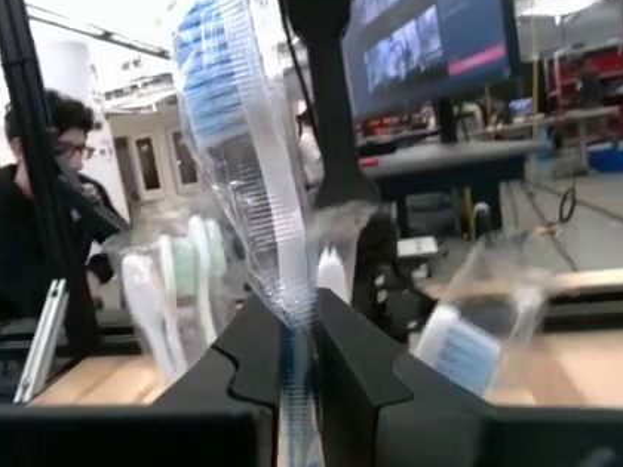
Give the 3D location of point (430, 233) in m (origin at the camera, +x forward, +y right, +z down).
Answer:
(3.931, 0.918, -0.001)

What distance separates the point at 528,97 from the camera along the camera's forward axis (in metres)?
5.329

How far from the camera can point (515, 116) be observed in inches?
210.40

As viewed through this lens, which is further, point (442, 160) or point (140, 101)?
point (140, 101)

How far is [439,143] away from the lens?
54.95 inches

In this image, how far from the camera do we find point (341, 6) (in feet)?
1.661

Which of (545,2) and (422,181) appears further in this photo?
(545,2)

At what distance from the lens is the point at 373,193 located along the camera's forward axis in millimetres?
505

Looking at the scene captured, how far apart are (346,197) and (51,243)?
37.0 cm

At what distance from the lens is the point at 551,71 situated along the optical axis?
5276 mm

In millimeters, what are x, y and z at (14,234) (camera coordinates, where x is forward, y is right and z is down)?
(1074, -716, 4)

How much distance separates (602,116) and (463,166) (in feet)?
17.053

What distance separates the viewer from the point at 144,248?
0.209m

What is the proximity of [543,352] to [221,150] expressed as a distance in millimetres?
465

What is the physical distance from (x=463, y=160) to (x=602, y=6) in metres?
5.349

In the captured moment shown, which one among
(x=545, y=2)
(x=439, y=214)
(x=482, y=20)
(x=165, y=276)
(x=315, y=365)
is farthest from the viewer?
(x=545, y=2)

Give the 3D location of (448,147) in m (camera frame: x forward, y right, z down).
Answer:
(1.188, 0.320, -0.204)

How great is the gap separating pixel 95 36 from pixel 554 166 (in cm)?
477.0

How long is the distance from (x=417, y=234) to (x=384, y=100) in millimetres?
2782

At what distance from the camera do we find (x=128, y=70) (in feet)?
13.799

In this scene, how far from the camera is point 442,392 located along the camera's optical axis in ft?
0.212

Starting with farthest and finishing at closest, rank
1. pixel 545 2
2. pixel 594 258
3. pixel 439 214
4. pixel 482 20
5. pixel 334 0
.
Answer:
pixel 545 2
pixel 439 214
pixel 594 258
pixel 482 20
pixel 334 0

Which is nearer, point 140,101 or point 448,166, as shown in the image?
point 448,166
